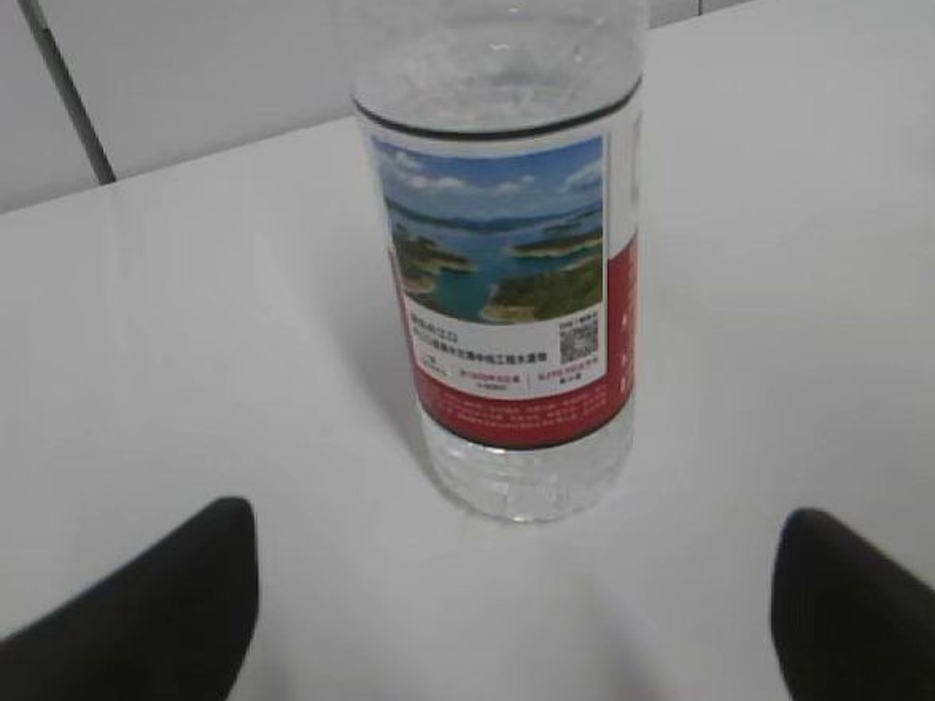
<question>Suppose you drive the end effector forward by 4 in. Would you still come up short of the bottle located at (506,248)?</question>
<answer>No</answer>
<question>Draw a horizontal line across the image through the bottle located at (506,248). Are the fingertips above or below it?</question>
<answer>Below</answer>
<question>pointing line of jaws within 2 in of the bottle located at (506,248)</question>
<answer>Yes</answer>
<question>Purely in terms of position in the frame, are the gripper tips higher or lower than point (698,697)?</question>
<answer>Higher</answer>
